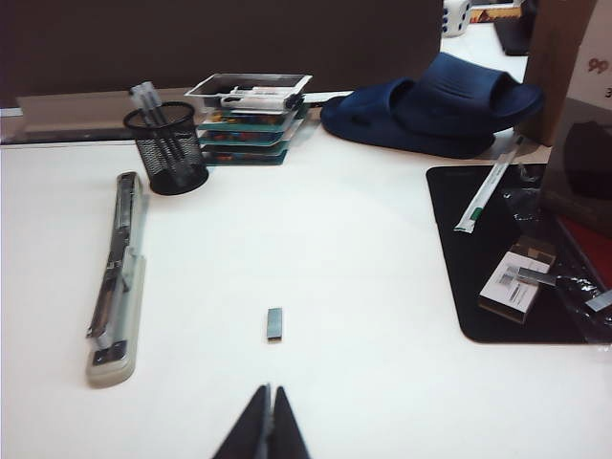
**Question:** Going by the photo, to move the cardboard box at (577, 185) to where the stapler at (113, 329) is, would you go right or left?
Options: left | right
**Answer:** left

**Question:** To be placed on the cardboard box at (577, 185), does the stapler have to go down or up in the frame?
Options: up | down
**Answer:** up

